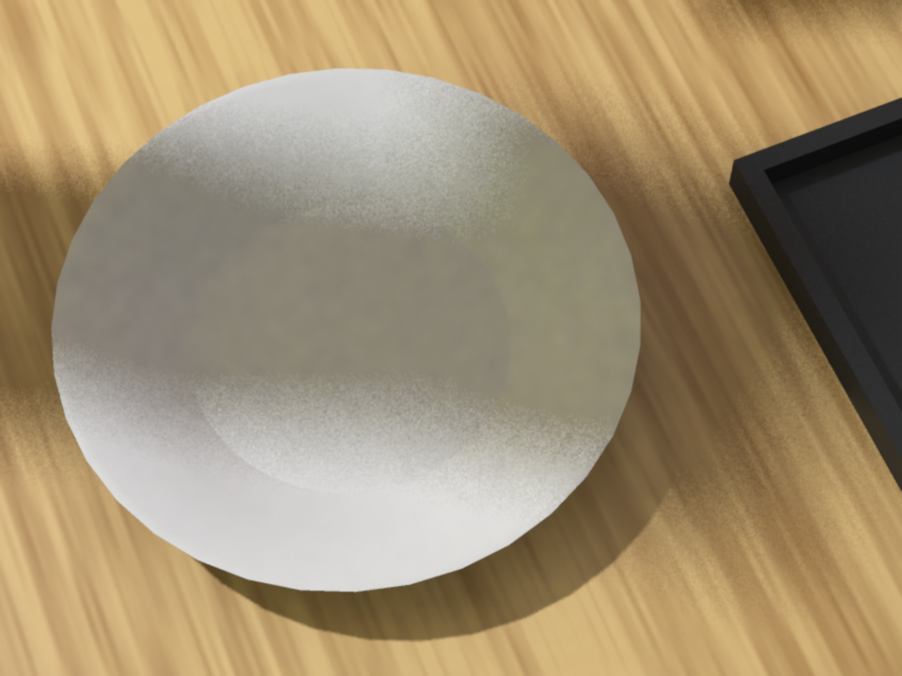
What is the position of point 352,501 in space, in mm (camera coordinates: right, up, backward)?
(-27, -45, -591)

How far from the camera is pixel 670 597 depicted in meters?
0.584

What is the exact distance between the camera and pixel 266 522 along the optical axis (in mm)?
582

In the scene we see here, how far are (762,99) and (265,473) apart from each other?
7.62 inches

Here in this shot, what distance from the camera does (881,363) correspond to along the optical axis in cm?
61.2

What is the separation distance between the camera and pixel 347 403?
0.607 m

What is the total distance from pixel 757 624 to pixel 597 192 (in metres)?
0.131

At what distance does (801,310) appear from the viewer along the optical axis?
62.1 cm

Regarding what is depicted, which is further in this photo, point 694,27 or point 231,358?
point 694,27

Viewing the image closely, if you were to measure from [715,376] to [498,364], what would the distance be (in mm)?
62

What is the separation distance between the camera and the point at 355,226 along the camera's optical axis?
633mm

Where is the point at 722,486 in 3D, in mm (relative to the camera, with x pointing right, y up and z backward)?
(76, -42, -599)

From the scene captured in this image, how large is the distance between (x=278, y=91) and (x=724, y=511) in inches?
7.07

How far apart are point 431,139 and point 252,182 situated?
55 mm

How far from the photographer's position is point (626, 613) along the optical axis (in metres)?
0.582

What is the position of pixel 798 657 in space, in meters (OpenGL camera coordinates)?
(0.093, -0.086, -0.576)

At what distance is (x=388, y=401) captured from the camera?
0.607 meters

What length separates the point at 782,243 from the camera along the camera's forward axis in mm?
618

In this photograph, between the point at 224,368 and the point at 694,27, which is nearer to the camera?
the point at 224,368

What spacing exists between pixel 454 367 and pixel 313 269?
52mm
